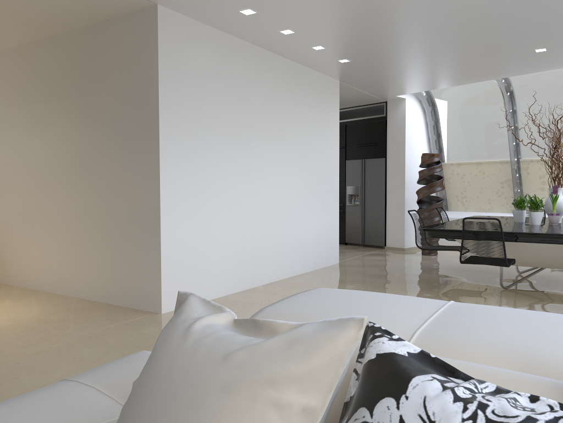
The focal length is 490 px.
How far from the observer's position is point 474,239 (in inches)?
199

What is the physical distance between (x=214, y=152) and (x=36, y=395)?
381cm

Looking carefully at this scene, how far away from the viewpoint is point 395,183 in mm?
9466

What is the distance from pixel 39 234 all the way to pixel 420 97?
23.3 feet

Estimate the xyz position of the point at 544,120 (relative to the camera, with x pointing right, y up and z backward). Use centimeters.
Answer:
(455, 157, -845)

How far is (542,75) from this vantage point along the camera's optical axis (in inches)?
319

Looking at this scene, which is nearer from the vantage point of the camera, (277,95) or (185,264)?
(185,264)

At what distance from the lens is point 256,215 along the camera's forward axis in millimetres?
5918

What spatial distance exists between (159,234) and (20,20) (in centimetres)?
265

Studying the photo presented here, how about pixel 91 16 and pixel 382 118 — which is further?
pixel 382 118

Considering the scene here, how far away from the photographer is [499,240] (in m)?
4.93

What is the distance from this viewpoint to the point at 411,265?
7.62 meters

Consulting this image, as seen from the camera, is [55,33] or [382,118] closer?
[55,33]

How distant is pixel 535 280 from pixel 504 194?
335 centimetres

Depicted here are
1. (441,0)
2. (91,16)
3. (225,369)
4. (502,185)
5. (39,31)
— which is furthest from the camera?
(502,185)

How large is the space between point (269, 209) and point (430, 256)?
3.76 metres

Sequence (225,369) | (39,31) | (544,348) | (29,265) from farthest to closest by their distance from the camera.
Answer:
(29,265) > (39,31) > (544,348) > (225,369)

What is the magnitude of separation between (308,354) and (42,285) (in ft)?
18.8

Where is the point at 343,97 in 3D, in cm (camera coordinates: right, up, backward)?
(117, 213, -914)

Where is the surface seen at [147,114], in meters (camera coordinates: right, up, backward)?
(-1.28, 0.92, -4.66)

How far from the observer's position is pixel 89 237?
5208mm

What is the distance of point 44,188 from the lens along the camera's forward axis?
5.62m

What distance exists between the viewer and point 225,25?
5106 millimetres
